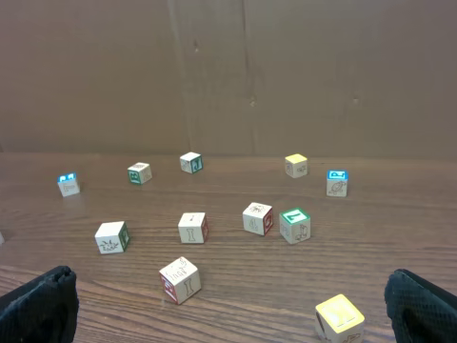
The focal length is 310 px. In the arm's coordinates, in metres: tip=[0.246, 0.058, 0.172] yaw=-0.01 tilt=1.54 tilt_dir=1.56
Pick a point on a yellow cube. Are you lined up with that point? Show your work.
Yellow cube: at (340, 318)
Spot straight below the gripper: below the picture
Gap right in the picture ≈ 0.069 m
Gap up in the picture ≈ 0.103 m
Picture right, in the arm's axes = (cos(yaw), sin(yaw)) = (cos(-0.01), sin(-0.01)) = (1.000, -0.010)
Picture up, in the arm's axes = (-sin(yaw), cos(yaw)) = (0.010, 1.000)
Move = gap right · picture right + gap up · picture up = 0.069 · (1.000, -0.010) + 0.103 · (0.010, 1.000) = (0.070, 0.102) m
New position = tip + move = (0.246, 0.058) + (0.070, 0.102) = (0.316, 0.160) m
Length of the move = √(0.070² + 0.102²) = 0.124 m
Lined up (within 0.02 m)? 0.124 ≥ 0.02, so no
